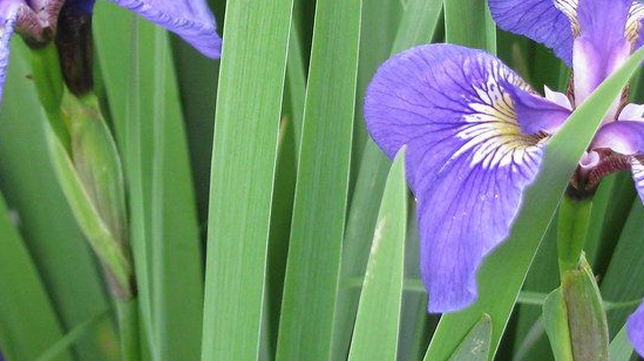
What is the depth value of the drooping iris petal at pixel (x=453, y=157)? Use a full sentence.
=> The camera's distance to the drooping iris petal at pixel (x=453, y=157) comes out to 0.289 m.
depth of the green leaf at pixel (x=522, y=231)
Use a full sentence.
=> Measured from the camera, the green leaf at pixel (x=522, y=231) is 0.289 m away.
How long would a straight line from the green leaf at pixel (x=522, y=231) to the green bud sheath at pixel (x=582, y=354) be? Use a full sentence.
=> From the green leaf at pixel (x=522, y=231) to the green bud sheath at pixel (x=582, y=354) it is 0.028 m.
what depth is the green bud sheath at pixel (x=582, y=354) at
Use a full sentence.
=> The green bud sheath at pixel (x=582, y=354) sits 0.299 m from the camera.
